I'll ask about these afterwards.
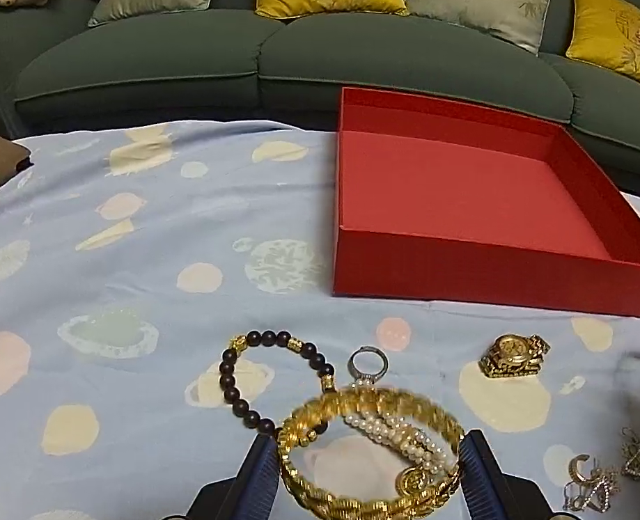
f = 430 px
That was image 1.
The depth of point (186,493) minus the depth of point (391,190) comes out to -19 cm.
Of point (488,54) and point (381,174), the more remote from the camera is point (488,54).
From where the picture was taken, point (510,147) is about 43 cm away.
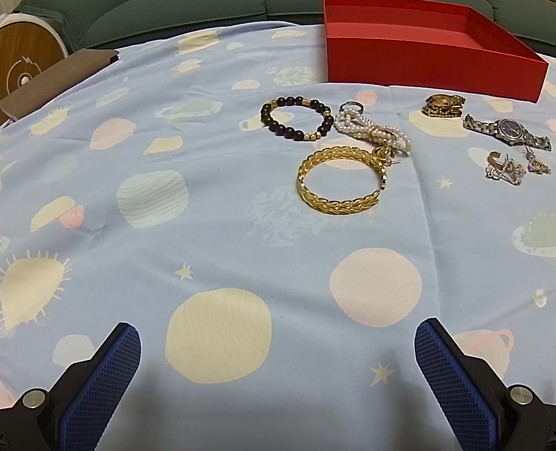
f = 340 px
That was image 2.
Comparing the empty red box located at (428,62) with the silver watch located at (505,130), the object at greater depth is the empty red box.
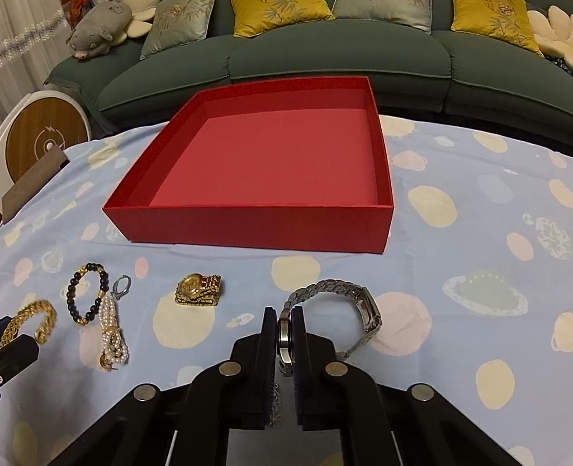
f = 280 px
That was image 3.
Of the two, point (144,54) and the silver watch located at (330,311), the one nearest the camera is the silver watch located at (330,311).
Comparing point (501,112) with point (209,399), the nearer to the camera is point (209,399).
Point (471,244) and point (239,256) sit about 19 cm from each other.
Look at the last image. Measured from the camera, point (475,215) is 20 cm away.
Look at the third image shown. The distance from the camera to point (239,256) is 22 cm.
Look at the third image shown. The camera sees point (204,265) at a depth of 22 cm.
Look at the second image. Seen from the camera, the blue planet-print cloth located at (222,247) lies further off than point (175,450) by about 7 cm.
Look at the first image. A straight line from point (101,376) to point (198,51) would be 86 cm long.
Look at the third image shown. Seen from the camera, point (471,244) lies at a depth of 19 cm.
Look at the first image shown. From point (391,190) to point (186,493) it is 27 cm.
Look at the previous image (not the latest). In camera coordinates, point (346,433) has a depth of 12 cm.
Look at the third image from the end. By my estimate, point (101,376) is 21 cm from the camera.
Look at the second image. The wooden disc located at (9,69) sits 75 cm from the camera.
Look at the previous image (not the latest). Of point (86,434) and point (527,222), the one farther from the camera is point (527,222).
